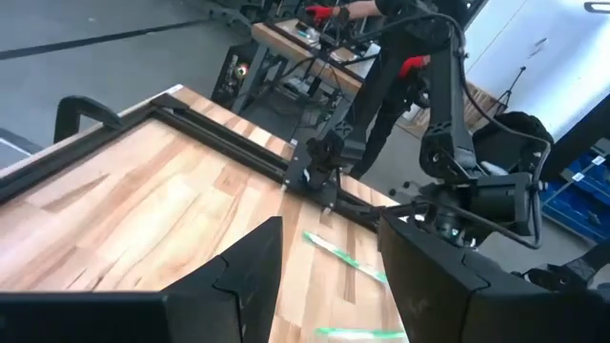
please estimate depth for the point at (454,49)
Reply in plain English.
44.3 cm or so.
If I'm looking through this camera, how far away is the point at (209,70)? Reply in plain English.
About 300.8 cm.
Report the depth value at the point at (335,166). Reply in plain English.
Roughly 63.9 cm.
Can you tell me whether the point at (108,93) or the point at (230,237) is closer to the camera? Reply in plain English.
Closer: the point at (230,237)
